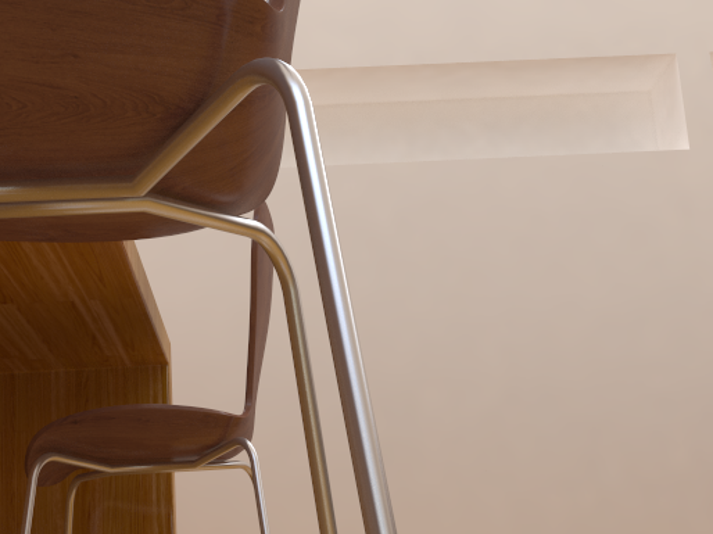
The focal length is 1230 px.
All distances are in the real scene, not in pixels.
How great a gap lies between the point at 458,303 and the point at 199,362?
0.63 meters

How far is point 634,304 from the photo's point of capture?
2980 millimetres

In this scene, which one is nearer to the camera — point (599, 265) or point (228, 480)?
point (228, 480)

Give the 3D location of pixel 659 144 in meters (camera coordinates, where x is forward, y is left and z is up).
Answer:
(3.33, -0.80, 0.32)

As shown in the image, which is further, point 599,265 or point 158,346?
point 599,265

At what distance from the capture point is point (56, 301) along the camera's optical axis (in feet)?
5.50

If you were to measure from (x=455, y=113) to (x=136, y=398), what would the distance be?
1556 millimetres

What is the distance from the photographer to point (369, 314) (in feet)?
9.62

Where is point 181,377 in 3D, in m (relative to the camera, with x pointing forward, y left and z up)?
(2.86, 0.41, -0.26)

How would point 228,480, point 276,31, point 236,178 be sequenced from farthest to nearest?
point 228,480 → point 236,178 → point 276,31

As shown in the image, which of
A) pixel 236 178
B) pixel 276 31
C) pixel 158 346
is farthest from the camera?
pixel 158 346

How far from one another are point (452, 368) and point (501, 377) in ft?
0.38

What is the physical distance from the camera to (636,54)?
317 centimetres

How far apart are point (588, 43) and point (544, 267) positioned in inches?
23.9

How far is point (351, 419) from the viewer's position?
483mm

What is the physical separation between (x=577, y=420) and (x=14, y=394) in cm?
138

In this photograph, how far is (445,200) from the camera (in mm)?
3029

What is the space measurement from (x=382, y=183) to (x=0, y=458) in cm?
131

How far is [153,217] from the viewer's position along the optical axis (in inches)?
30.3

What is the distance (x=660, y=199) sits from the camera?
306 centimetres

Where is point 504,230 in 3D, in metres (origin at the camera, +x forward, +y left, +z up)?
(3.01, -0.36, 0.09)

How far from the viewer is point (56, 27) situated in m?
0.55

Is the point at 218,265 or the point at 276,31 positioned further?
the point at 218,265
